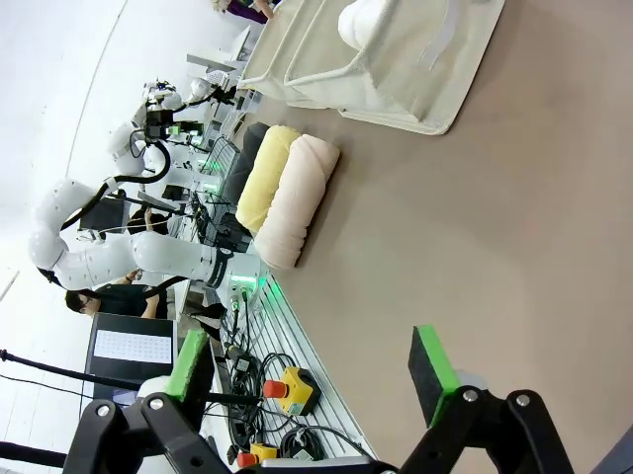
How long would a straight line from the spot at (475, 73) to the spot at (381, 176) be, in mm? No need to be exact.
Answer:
178mm
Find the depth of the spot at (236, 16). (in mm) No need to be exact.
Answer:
3844mm
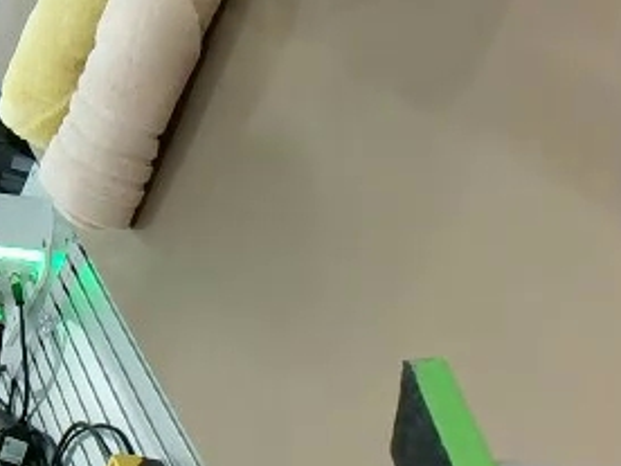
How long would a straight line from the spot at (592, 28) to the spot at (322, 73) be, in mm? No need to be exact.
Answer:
173mm
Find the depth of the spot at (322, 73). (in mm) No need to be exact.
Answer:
444mm
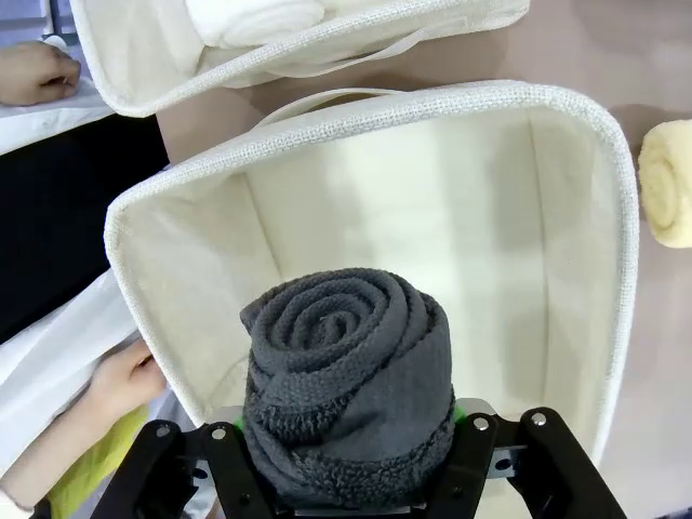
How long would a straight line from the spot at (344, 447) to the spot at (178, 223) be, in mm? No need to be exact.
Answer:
164mm
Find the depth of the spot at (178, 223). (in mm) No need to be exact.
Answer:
204mm
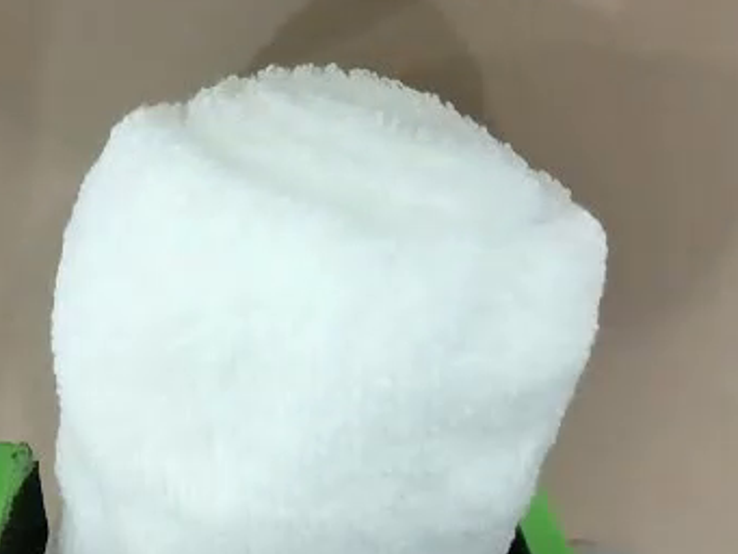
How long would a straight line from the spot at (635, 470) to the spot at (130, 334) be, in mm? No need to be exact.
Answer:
126mm
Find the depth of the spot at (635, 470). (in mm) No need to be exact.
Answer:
171mm
